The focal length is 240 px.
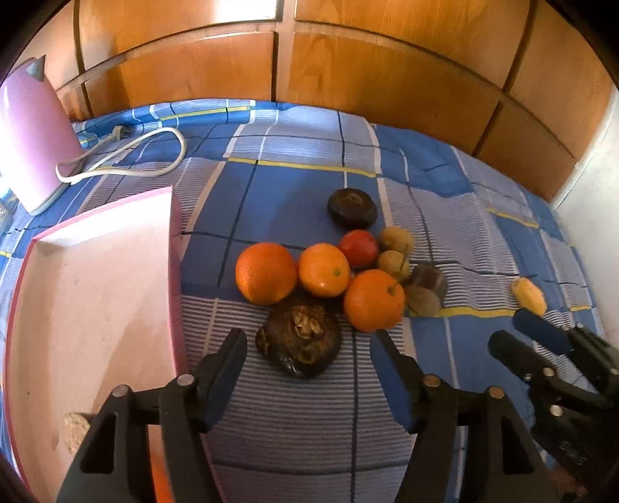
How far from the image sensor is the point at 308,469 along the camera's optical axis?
0.10 m

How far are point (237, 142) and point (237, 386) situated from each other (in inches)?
10.15

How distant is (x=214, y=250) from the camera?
171 mm

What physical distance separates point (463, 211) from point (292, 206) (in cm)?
20.2

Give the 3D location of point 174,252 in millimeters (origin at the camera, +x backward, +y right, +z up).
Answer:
(-144, -91, 12)

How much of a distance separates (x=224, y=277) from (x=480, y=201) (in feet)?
1.00

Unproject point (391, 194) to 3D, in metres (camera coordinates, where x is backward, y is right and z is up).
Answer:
(-0.233, 0.090, 0.079)

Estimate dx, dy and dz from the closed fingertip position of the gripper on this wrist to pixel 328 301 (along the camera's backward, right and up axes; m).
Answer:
(-0.020, 0.014, 0.015)

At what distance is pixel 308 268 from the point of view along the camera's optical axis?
5.55 inches

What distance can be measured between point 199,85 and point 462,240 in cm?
42.5

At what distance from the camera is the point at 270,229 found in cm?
19.0

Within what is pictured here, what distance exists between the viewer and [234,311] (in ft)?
0.49

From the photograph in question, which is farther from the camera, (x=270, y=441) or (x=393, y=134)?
(x=393, y=134)

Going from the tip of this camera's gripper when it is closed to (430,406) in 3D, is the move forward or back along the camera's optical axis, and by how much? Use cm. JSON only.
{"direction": "back", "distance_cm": 7.1}

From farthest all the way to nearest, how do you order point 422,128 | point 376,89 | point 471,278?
point 422,128
point 376,89
point 471,278

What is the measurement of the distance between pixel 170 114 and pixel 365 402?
45.5cm

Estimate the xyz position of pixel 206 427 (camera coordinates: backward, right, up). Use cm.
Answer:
(-5.8, -3.2, -5.0)

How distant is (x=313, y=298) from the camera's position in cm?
14.3

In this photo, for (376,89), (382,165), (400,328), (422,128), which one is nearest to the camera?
(400,328)

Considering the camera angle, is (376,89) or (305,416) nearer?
(305,416)

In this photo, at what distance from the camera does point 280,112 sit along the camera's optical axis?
30.6cm

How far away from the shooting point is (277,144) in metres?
0.25

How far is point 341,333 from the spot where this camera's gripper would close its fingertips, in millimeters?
22

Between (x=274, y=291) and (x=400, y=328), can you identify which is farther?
(x=400, y=328)

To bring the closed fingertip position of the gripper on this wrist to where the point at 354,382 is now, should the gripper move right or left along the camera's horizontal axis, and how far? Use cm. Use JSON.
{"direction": "right", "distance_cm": 3.0}

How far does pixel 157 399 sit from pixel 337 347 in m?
0.10

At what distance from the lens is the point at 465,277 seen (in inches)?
7.36
